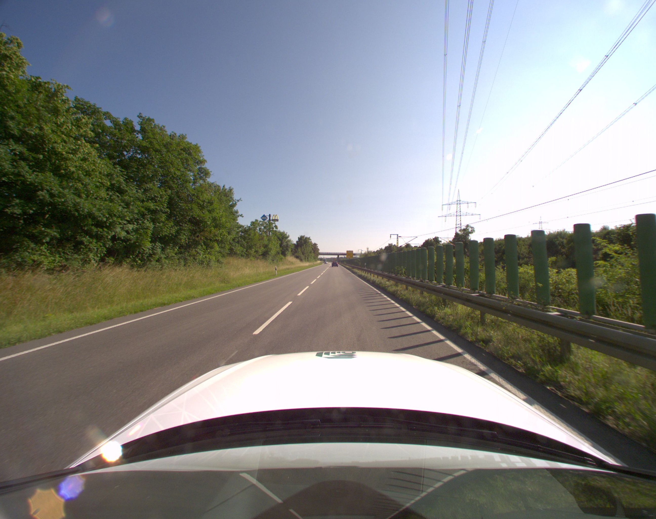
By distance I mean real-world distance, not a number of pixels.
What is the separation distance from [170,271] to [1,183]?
26.4 ft

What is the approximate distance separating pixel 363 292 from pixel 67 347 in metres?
9.92

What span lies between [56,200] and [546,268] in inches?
560

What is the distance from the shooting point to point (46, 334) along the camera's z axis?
5346 mm

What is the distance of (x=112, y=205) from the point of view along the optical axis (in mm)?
10285

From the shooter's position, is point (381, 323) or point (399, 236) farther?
point (399, 236)

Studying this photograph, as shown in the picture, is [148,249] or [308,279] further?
[308,279]

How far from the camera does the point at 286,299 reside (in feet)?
33.8

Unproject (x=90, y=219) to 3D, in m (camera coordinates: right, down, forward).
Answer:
(-10.63, -1.69, 10.80)

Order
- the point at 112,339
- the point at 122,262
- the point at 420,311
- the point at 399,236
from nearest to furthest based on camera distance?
the point at 112,339 < the point at 420,311 < the point at 122,262 < the point at 399,236

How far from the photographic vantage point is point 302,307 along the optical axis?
8.29m

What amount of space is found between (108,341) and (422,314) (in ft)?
24.1

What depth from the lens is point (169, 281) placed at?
1336 centimetres

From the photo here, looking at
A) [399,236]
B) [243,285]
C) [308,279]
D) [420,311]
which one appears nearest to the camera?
[420,311]

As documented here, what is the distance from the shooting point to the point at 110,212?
10.7m

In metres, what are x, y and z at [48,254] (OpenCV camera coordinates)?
(-10.92, -0.13, 9.45)

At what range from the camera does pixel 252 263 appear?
106 ft

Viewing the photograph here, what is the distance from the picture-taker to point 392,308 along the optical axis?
25.5 feet

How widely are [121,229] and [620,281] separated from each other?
18347mm

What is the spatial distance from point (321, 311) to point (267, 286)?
30.2 ft

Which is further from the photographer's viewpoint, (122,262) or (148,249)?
(148,249)

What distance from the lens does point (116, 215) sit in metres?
11.3

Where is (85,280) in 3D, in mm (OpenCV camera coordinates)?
(-9804, 887, 9732)
